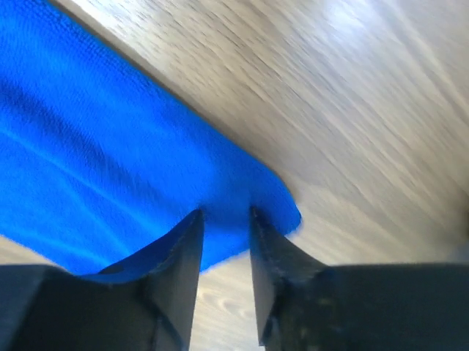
Query: remaining TCP advance to the blue towel located at (108, 161)?
Result: Approximately 17 mm.
Query: Measure the sideways offset of the blue towel located at (108, 161) from the jaws.
Result: 58 mm to the left.
